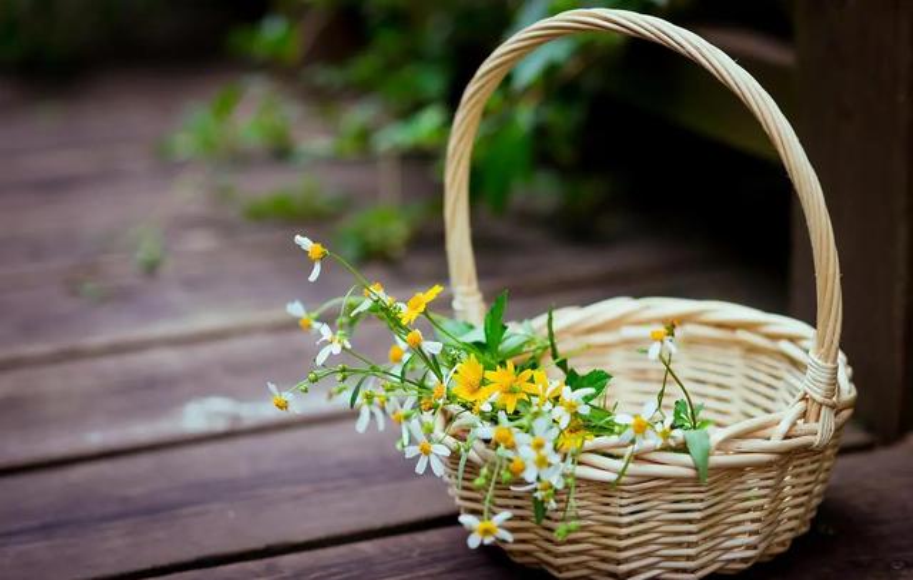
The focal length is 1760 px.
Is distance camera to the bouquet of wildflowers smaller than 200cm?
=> Yes.
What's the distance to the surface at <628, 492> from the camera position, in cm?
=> 101.3cm.
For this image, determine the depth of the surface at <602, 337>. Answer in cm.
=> 121.7cm.
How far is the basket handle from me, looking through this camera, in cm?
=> 99.9cm.
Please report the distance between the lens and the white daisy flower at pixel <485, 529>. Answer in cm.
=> 98.3cm.
